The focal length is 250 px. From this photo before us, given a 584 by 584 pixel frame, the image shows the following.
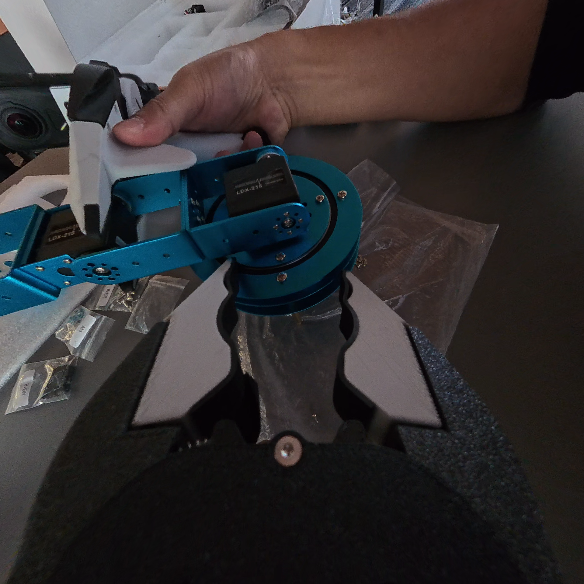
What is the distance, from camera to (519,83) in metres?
0.234

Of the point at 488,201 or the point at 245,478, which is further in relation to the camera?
the point at 488,201

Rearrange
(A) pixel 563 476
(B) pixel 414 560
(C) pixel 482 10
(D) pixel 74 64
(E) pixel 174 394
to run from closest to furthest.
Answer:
1. (B) pixel 414 560
2. (E) pixel 174 394
3. (A) pixel 563 476
4. (C) pixel 482 10
5. (D) pixel 74 64

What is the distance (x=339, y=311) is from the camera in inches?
8.05

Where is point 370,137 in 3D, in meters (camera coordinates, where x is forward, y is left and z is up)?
(0.295, -0.095, 0.185)

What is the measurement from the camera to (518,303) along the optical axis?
0.186m

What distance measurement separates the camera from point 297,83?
202 mm

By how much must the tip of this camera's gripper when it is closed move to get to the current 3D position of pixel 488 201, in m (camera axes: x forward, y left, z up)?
(0.077, -0.184, 0.070)

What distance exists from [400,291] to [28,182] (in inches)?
19.28

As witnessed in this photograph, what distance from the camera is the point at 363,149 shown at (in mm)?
288

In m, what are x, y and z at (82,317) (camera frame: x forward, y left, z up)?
(0.238, 0.204, -0.025)

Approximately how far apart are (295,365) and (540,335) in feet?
0.579

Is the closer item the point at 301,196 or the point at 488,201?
the point at 301,196

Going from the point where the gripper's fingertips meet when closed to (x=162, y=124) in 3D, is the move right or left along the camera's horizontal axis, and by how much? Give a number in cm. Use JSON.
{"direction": "left", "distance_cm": 7.8}

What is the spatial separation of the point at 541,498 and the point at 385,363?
15.8 cm

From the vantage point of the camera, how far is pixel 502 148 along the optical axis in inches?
10.06

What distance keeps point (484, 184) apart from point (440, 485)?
0.287 metres

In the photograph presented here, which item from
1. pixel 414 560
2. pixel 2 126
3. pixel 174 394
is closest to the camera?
pixel 414 560

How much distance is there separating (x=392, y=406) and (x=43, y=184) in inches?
19.09

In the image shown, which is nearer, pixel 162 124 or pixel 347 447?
pixel 347 447

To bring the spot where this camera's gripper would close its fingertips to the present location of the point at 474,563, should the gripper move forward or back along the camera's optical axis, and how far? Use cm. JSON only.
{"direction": "back", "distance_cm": 11.4}

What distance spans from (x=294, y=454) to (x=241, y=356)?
15.5cm

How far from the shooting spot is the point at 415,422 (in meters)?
0.061

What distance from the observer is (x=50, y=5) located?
0.275m

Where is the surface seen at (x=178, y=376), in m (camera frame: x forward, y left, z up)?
(0.072, 0.033, -0.025)

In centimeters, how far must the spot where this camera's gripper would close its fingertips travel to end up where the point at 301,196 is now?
4.8

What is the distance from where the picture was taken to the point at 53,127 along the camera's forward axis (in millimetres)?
189
